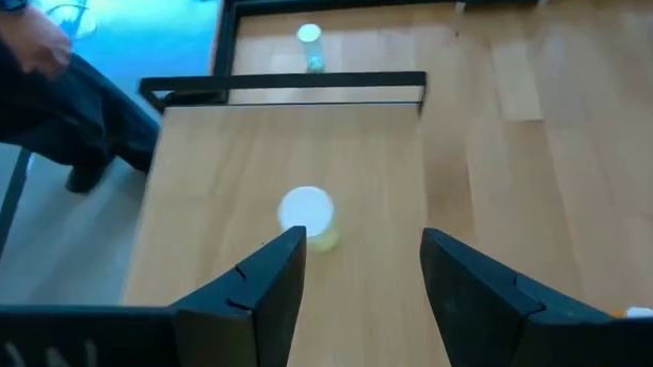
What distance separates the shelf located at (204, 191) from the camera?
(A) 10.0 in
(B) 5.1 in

(A)

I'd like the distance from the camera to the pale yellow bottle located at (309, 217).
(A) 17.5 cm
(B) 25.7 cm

(A)

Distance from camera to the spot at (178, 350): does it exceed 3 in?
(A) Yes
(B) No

(B)

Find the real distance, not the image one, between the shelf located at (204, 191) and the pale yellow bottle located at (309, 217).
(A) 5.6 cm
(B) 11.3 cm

(B)

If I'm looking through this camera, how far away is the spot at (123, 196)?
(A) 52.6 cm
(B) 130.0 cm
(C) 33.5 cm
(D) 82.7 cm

(B)

